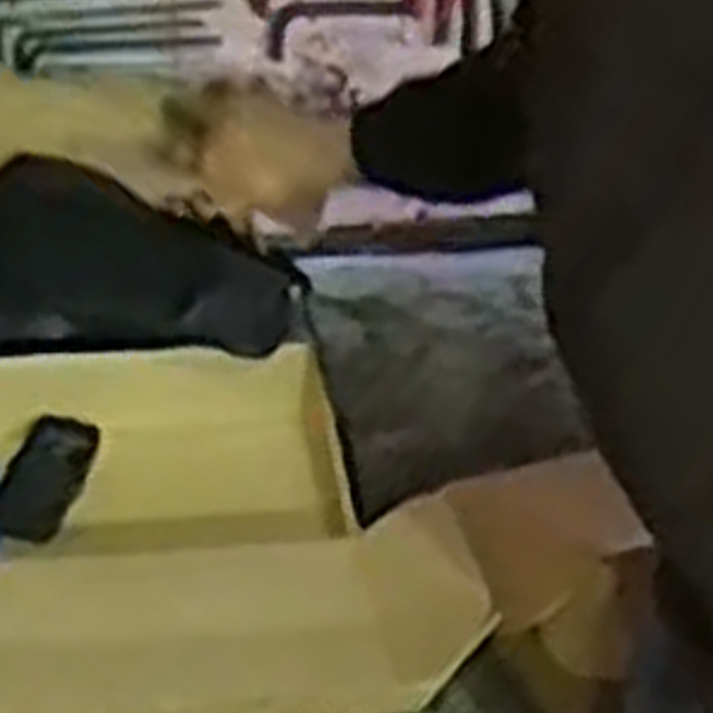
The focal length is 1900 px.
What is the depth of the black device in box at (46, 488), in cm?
134.8
